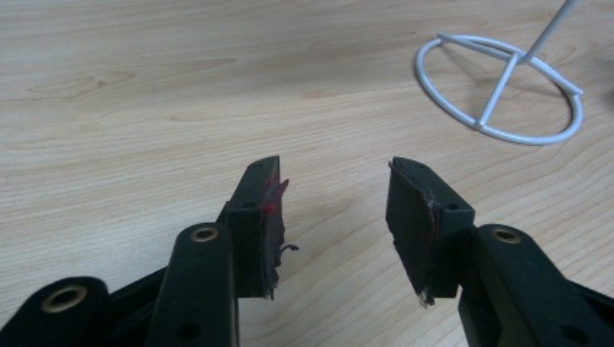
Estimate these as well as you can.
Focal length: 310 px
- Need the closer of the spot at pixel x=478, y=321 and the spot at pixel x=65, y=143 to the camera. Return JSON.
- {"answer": "spot at pixel x=478, y=321"}
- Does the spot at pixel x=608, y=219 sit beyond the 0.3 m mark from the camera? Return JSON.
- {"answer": false}
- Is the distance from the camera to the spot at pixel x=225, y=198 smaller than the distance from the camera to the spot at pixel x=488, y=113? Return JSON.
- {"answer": true}
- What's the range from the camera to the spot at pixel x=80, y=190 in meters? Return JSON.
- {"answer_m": 0.158}
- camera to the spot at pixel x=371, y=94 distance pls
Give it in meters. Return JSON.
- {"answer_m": 0.233}
